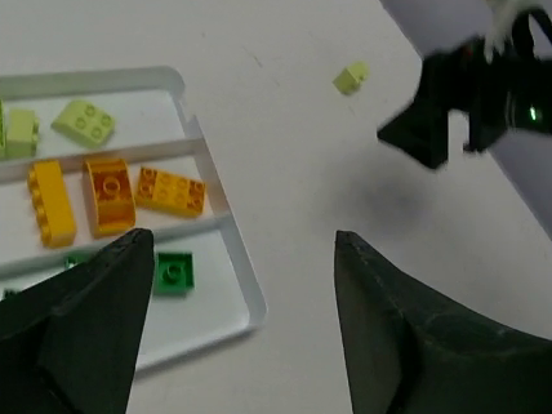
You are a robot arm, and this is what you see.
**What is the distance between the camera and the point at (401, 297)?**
9.4 centimetres.

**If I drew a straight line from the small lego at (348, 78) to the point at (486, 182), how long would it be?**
24.4 centimetres.

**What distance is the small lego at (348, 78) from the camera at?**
61.7 centimetres.

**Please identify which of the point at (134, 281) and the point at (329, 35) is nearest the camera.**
The point at (134, 281).

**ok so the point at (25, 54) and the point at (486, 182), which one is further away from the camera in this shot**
The point at (486, 182).

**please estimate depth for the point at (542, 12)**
38.3 centimetres.

